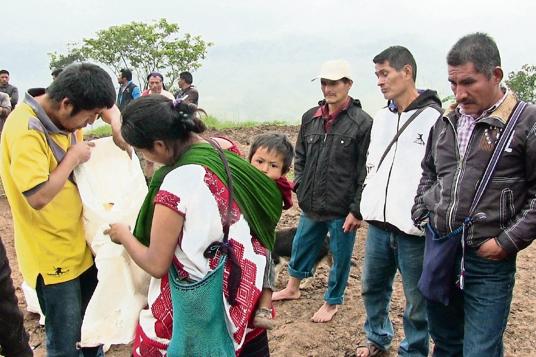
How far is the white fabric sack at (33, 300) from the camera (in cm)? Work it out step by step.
Edge pixels: (24, 281), (40, 325)
Real span: about 39.3 cm
Span in the image = sqrt((40 - 24)^2 + (325 - 281)^2) = 47 px
Focal length: about 440 px
Depth = focal length * real span / span in the image = 440 * 39.3 / 47 = 367.9 cm
